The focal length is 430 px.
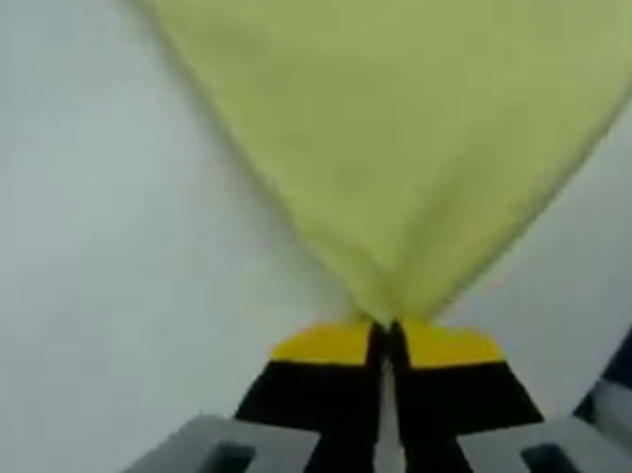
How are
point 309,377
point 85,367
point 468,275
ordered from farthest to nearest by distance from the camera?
point 468,275 → point 85,367 → point 309,377

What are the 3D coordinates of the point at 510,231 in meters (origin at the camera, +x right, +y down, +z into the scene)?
(0.069, 0.000, 0.143)

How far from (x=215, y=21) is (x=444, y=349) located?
0.391ft

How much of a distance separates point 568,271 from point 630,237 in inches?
1.81

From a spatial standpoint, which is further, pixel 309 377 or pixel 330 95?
pixel 330 95

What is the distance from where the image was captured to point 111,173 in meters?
0.121

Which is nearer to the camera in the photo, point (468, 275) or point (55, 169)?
point (55, 169)

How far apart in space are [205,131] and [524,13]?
0.144 m

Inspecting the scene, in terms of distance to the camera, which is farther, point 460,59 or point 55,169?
point 460,59

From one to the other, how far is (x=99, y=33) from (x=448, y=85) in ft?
0.418

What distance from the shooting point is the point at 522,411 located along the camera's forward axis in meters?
0.072

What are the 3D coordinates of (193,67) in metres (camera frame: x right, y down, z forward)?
(-0.041, -0.052, 0.126)

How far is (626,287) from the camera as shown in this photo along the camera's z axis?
0.154 meters

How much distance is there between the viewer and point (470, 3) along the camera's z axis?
146mm

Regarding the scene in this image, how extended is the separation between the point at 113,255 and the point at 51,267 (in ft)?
0.074

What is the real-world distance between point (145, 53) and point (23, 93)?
1.91 inches

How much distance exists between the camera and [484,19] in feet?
0.480

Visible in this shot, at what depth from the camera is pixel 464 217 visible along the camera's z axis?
13.6 centimetres

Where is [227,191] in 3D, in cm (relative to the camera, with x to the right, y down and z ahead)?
(-2.7, -1.3, 12.7)

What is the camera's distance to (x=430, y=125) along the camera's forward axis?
5.34 inches

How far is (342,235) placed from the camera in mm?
128

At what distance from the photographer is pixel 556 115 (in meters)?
0.150

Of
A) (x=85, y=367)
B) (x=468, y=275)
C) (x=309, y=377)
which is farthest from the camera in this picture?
(x=468, y=275)
